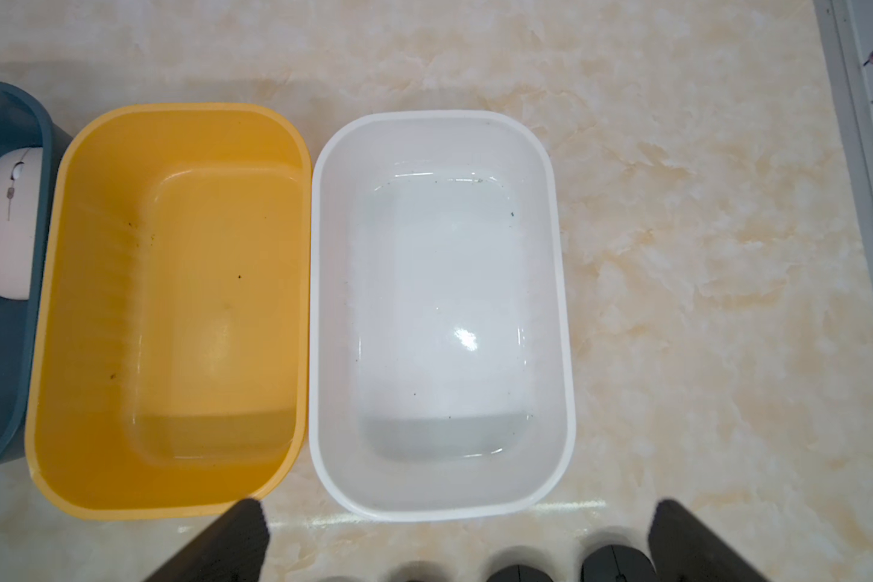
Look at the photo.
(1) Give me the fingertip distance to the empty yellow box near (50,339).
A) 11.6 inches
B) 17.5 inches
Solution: A
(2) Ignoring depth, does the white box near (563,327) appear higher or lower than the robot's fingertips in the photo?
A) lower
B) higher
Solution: B
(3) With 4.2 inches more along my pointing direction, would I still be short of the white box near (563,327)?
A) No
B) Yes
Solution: B
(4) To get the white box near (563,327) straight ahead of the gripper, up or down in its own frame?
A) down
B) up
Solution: A
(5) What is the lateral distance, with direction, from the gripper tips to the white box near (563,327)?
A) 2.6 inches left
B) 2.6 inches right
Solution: B
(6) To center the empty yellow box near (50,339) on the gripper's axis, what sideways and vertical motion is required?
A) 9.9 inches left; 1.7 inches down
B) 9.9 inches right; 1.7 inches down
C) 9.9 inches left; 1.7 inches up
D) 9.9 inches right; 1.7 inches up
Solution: A
